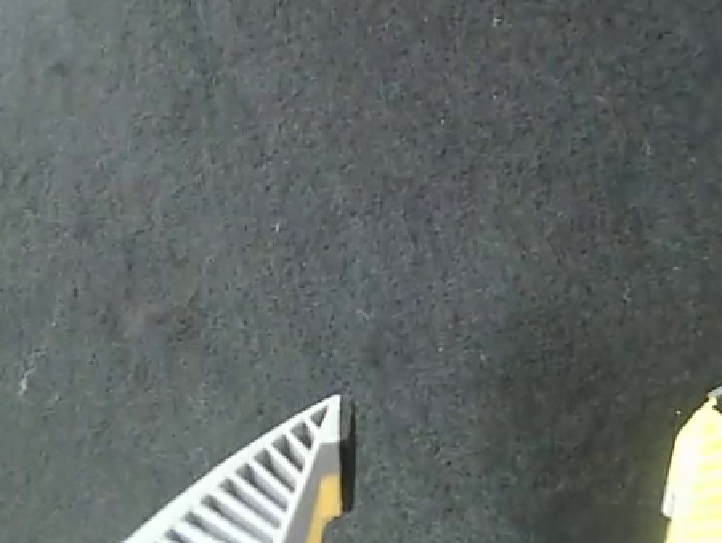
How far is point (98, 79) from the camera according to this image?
0.756 ft

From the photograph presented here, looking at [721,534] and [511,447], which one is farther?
[511,447]

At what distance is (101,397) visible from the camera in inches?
7.90

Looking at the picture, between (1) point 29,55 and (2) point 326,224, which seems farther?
(1) point 29,55

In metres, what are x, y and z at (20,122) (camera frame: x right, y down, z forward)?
(-0.110, -0.048, 0.243)

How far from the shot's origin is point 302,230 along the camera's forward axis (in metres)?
0.185

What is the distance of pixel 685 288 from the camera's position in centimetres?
14.2

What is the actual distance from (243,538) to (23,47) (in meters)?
0.214

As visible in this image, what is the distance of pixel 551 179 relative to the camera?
0.160 metres

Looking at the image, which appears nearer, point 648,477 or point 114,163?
point 648,477

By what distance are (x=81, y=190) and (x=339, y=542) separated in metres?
0.131

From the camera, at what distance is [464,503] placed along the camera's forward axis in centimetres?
15.1

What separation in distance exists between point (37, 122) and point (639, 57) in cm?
18.1

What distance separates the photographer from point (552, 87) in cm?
16.5

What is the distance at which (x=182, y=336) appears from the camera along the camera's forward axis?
19.4cm

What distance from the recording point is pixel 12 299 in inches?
8.87

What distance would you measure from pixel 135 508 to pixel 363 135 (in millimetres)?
111

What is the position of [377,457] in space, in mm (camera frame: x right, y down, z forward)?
(4, 42, 162)

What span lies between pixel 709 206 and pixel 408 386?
7.3cm

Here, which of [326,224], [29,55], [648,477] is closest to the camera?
[648,477]

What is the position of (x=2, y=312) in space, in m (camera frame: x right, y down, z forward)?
(-0.109, 0.013, 0.226)

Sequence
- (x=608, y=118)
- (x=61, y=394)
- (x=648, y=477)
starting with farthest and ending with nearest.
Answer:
(x=61, y=394), (x=608, y=118), (x=648, y=477)

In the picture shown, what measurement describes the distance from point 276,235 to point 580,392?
8.5 cm
